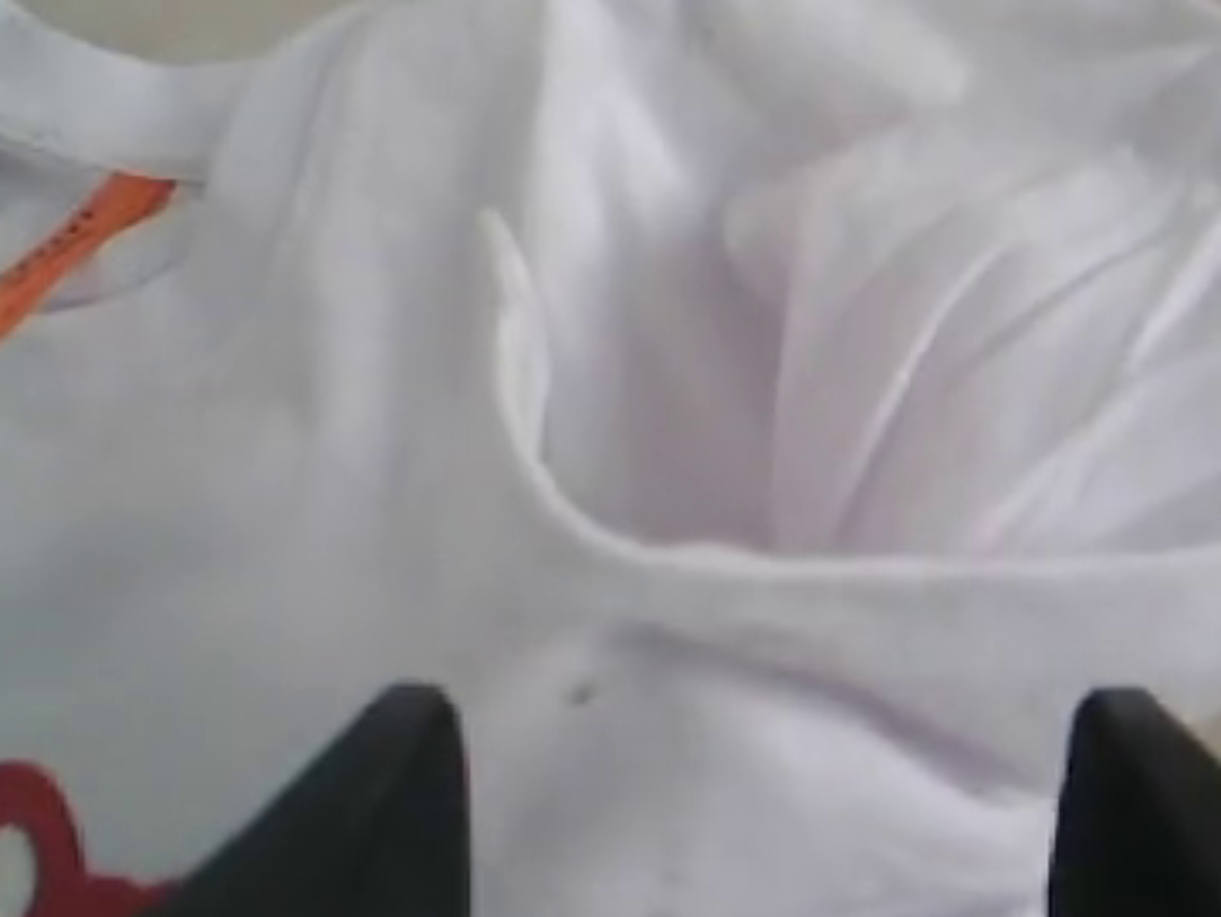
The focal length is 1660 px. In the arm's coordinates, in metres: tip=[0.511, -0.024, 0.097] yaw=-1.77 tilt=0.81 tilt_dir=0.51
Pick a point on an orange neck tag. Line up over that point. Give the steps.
Orange neck tag: pixel (49, 258)
Where the gripper would land: (1210, 792)
Offset right in the picture ≈ -0.220 m
Offset up in the picture ≈ 0.094 m
Picture right, in the arm's axes = (cos(yaw), sin(yaw)) = (cos(-1.77), sin(-1.77)) = (-0.198, -0.980)
Picture up, in the arm's axes = (-sin(yaw), cos(yaw)) = (0.980, -0.198)
Move = offset right × picture right + offset up × picture up = -0.220 × (-0.198, -0.980) + 0.094 × (0.980, -0.198) = (0.136, 0.197) m
New position = tip + move = (0.511, -0.024) + (0.136, 0.197) = (0.647, 0.173) m
Length of the move = √(0.136² + 0.197²) = 0.239 m
Already lined up (within 0.02 m)? 0.239 ≥ 0.02, so no
